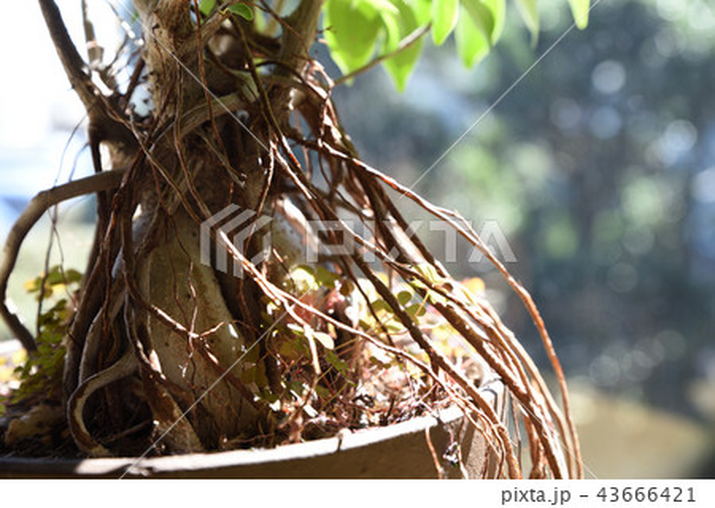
**checking depth order, point (232, 319) or the small green leaf seen at (471, 42) nearer the camera?**
point (232, 319)

**How far away from the viewer does point (193, 296) sit?**
Close to 47 centimeters.

**What distance separates point (180, 11) from the camera?**
It's about 45 centimeters away.

**How far apart, point to point, are the small green leaf seen at (471, 42) and point (180, 11)?**
Around 22 centimeters, point to point.

